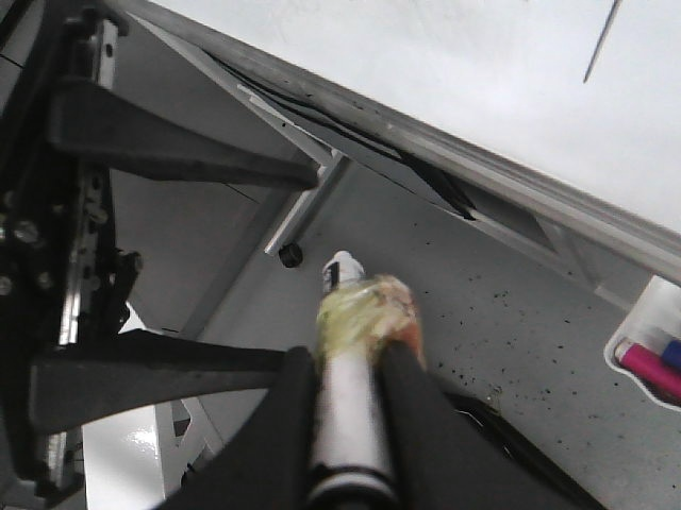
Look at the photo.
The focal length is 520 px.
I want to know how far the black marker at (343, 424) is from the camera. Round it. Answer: roughly 3 inches
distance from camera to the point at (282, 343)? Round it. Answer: roughly 53 inches
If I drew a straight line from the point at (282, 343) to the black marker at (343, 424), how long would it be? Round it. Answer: roughly 51 inches
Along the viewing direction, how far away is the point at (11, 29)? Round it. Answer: roughly 32 inches
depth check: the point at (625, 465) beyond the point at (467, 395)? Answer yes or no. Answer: no
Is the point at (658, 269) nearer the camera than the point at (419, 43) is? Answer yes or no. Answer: yes
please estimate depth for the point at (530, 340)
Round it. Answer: roughly 40 inches
